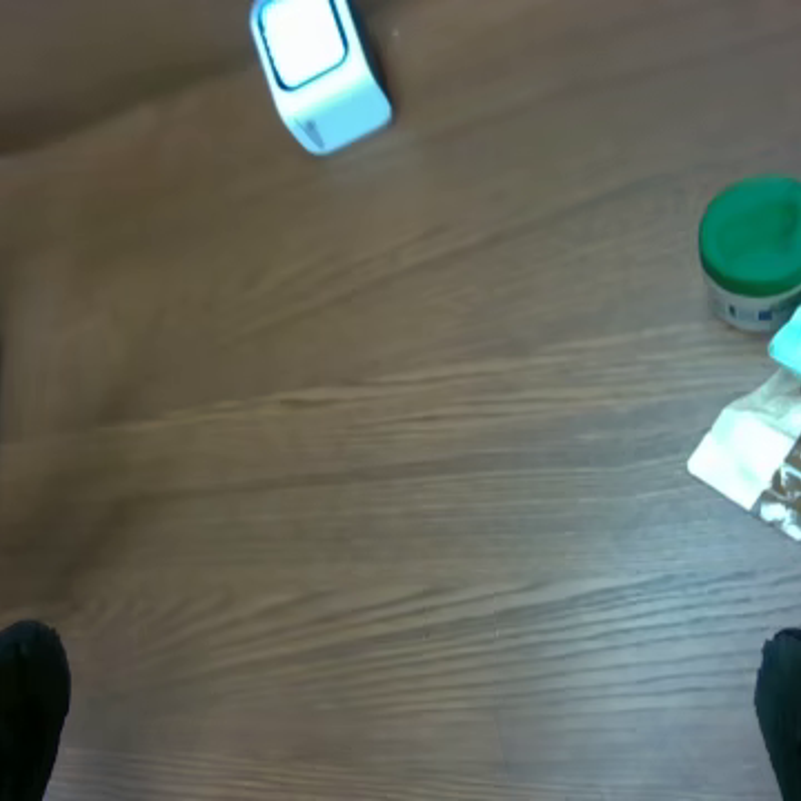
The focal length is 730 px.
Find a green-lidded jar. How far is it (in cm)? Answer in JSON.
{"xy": [766, 221], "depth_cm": 39.3}
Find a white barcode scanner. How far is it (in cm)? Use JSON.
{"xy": [330, 101], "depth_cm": 60.3}
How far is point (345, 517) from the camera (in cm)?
55.4
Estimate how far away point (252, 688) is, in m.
0.55
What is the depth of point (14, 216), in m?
0.86
